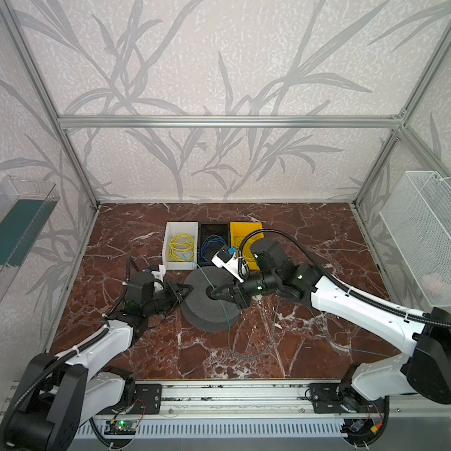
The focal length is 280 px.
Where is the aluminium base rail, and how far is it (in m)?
(180, 400), 0.764 m
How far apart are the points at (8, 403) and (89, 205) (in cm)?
75.6
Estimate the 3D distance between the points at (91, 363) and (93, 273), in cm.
58.5
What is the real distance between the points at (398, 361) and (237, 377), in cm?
42.7
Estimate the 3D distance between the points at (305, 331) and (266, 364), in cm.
16.6
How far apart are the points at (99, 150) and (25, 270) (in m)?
0.504
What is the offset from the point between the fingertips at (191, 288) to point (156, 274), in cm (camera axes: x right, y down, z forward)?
-9.8, -4.9, -4.1
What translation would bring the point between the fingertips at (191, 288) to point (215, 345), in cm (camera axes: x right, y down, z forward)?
7.5, 17.1, -1.5
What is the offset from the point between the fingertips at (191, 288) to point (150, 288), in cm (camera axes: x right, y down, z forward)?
-8.8, -3.7, -16.7
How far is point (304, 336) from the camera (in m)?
0.866
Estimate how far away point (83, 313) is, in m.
0.913
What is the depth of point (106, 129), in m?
1.008
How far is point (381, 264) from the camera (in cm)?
108.2
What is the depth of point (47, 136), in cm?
94.1
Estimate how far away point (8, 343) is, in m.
0.769
